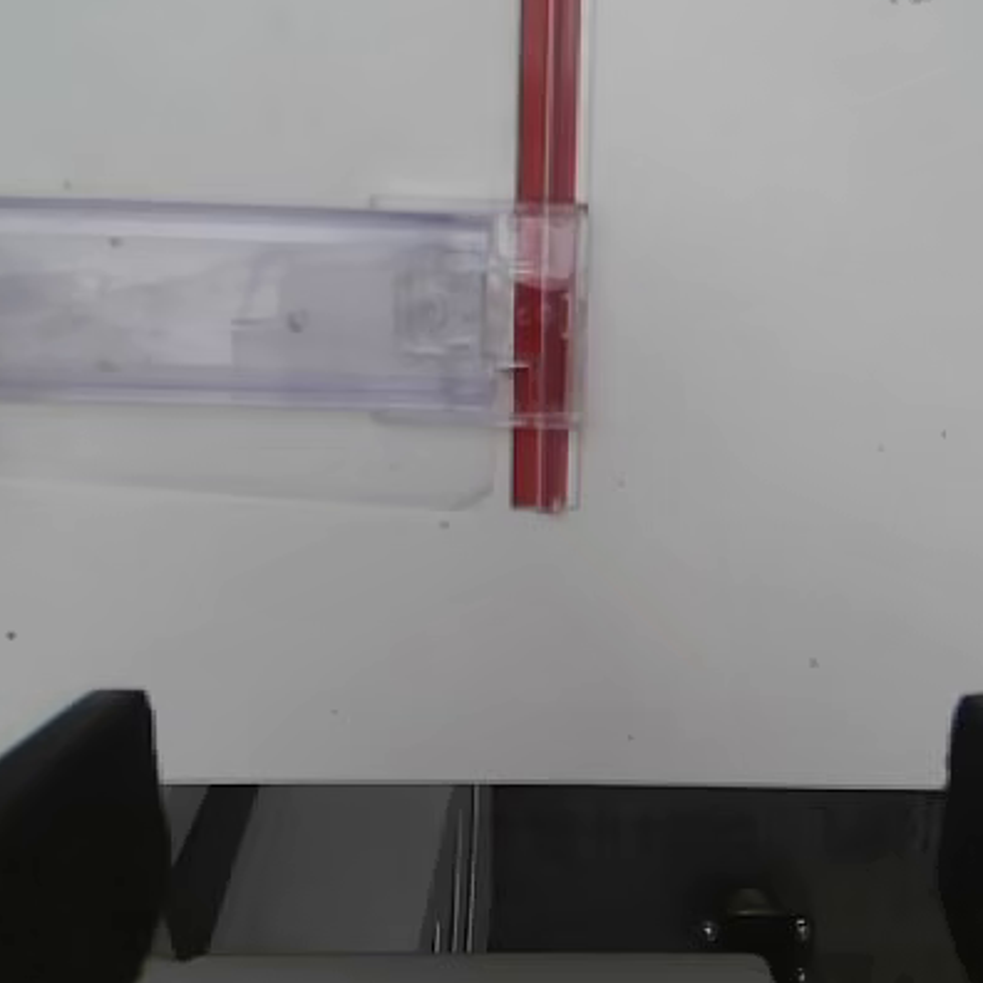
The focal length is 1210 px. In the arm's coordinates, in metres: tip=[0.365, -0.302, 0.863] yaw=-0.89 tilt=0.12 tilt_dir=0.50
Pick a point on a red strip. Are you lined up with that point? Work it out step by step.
Red strip: at (552, 194)
Going straight down, the gripper lands at: (538, 485)
Error right in the image ~ 0.002 m
Error up in the image ~ 0.051 m
Image right, in the arm's axes = (cos(yaw), sin(yaw)) = (cos(-0.89), sin(-0.89)) = (0.629, -0.777)
Image up, in the arm's axes = (-sin(yaw), cos(yaw)) = (0.777, 0.629)
Move = error right * image right + error up * image up = 0.002 * (0.629, -0.777) + 0.051 * (0.777, 0.629) = (0.041, 0.031) m
New position = tip + move = (0.365, -0.302) + (0.041, 0.031) = (0.406, -0.271) m
Length of the move = sqrt(0.041**2 + 0.031**2) = 0.051 m
Lined up (within 0.02 m)? 0.051 >= 0.02, so no
